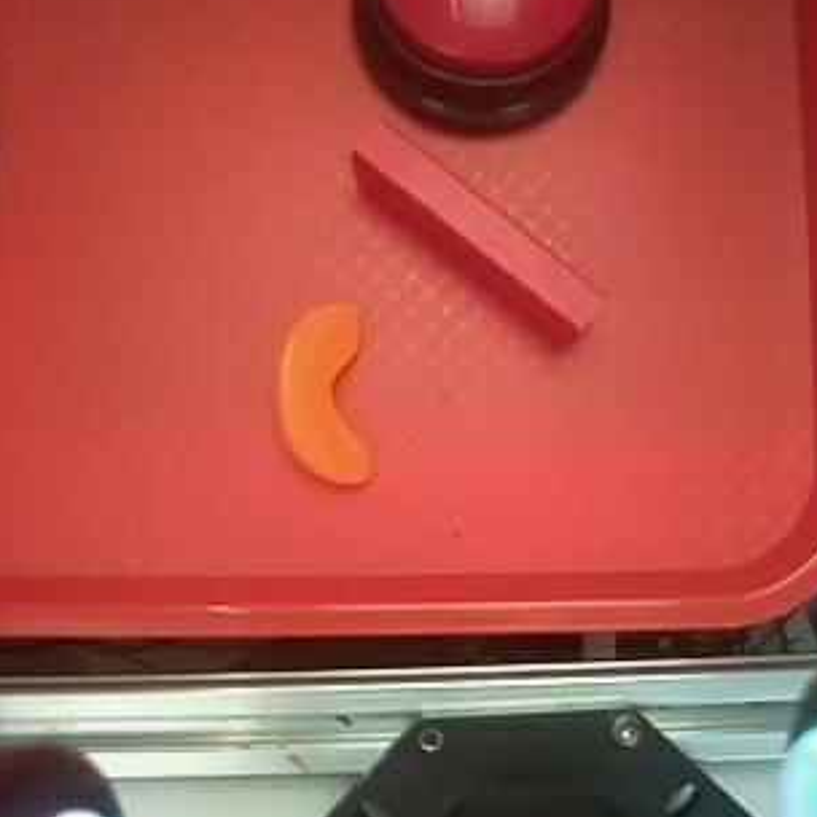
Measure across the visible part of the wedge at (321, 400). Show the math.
True size ≈ 5.7 cm
Opposite edges: (315, 311), (327, 482)
Size in pixels = sqrt((327 - 315)^2 + (482 - 311)^2) = 171 px
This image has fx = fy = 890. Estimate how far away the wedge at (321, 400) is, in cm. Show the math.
Distance from the camera = focal length * true size / size in pixels = 890 * 5.7 / 171 = 29.7 cm
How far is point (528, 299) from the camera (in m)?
0.288
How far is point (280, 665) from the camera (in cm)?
30.2
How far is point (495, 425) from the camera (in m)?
0.304
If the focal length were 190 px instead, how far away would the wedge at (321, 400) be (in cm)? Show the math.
Distance from the camera = focal length * true size / size in pixels = 190 * 5.7 / 171 = 6.3 cm
